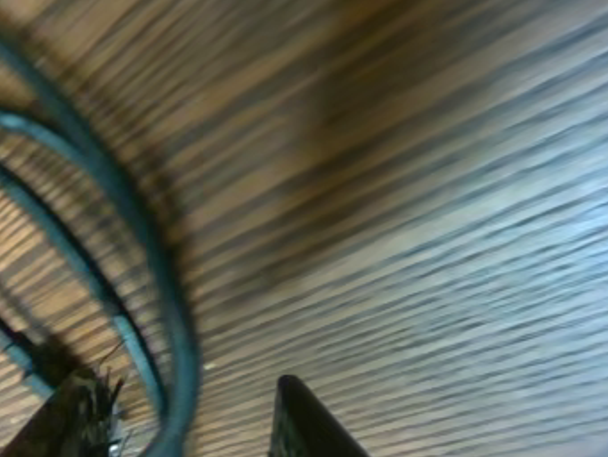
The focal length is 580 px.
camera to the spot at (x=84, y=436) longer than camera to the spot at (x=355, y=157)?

No

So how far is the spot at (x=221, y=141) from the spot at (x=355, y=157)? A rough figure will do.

~2 cm

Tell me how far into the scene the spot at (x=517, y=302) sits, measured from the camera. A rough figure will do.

~11 cm

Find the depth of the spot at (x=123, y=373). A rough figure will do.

~13 cm

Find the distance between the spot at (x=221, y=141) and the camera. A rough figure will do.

~10 cm

